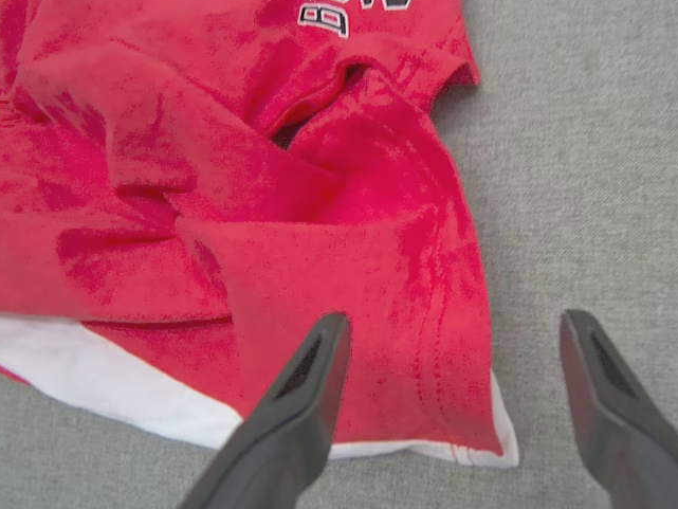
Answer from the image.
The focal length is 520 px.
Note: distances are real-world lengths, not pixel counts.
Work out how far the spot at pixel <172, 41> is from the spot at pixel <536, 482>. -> Roughly 19.6 cm.
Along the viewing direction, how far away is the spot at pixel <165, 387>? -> 19.9 cm, roughly.
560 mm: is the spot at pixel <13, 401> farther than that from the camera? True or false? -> false
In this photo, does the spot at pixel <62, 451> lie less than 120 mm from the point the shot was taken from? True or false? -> false
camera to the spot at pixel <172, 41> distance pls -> It's about 21.0 cm away.
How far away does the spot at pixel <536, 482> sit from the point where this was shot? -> Maybe 13.1 cm.
